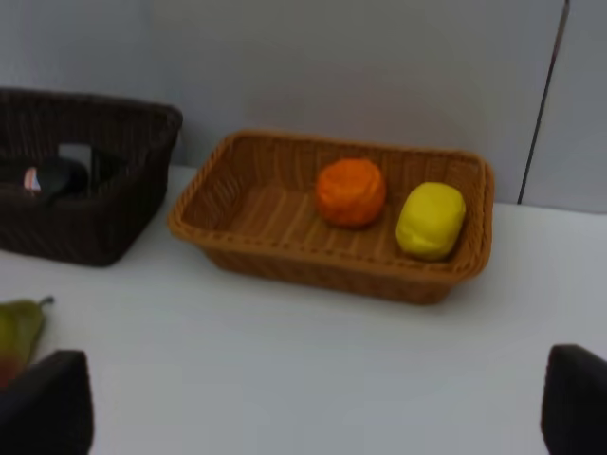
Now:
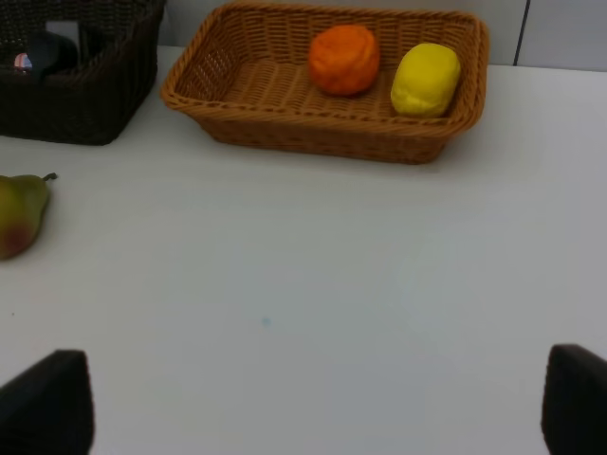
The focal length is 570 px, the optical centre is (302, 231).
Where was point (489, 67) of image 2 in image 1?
[495, 208]
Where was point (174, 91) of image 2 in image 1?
[181, 219]
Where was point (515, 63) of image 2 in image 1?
[520, 201]
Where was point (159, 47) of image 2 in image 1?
[171, 168]
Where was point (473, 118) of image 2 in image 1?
[480, 265]
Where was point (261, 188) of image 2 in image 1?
[261, 320]
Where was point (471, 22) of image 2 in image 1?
[476, 163]
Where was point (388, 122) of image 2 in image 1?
[393, 265]
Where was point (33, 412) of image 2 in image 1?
on the gripper
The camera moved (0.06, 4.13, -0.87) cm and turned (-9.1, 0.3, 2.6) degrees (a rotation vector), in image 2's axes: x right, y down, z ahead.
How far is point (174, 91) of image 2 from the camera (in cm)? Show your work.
Same point in image 1: (181, 219)
Lens distortion: small
With the camera's turn undone = (181, 219) rotated by (9.1, -0.3, -2.6) degrees = (173, 133)
Parallax in y = 133 - 91 = 42 px
Pixels from centre = 133 - 231 = -98 px
Depth = (focal length * move down - pixels from centre * move ahead) / parallax = (570 * 4.13 - (-98) * (-0.87)) / 42 = (2354.1 - 85.26) / 42 = 2268.84 / 42 = 54.0 cm
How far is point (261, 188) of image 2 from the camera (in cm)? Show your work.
Same point in image 1: (261, 320)
Lens distortion: small
With the camera's turn undone = (261, 320) rotated by (9.1, -0.3, -2.6) degrees = (261, 231)
Parallax in y = 231 - 188 = 43 px
Pixels from centre = 231 - 231 = 0 px
Depth = (focal length * move down - pixels from centre * move ahead) / parallax = (570 * 4.13 - 0 * (-0.87)) / 43 = (2354.1 - 0) / 43 = 2354.1 / 43 = 54.7 cm
